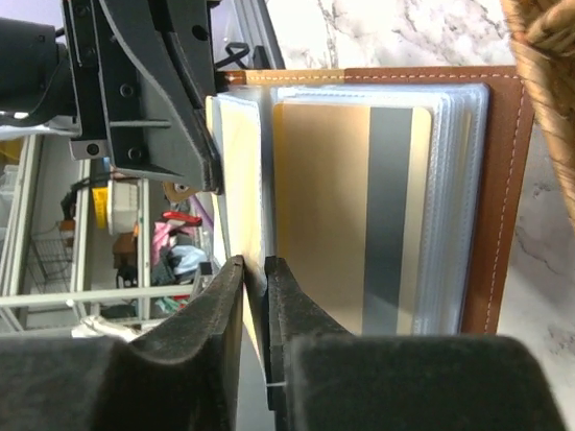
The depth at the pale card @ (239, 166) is 133 mm.
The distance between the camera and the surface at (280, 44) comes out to 458 mm.
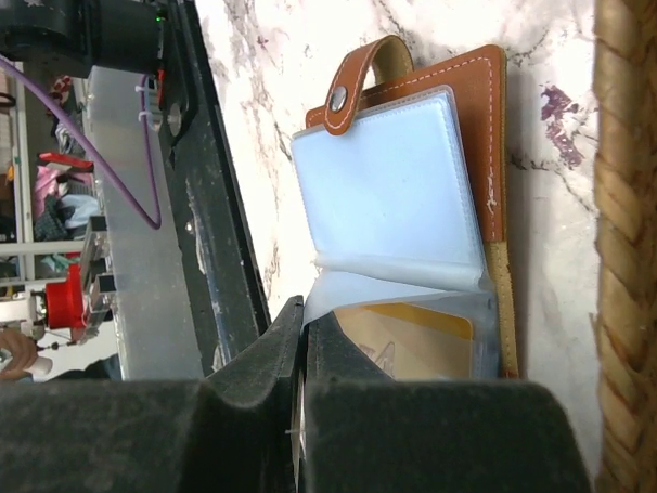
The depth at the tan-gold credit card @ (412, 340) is 154 mm.
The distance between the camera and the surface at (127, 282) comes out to 658 mm.
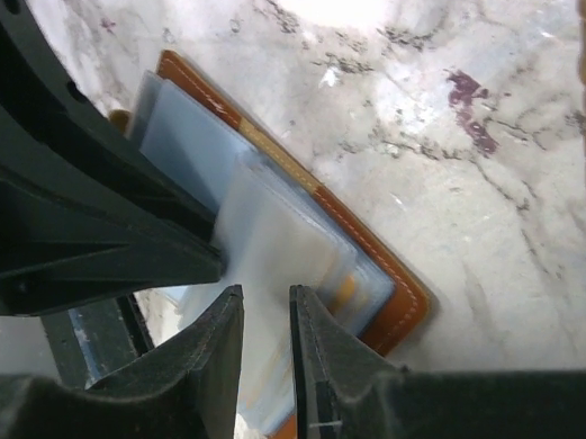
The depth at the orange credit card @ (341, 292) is 149 mm.
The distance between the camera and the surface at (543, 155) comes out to 115 mm.
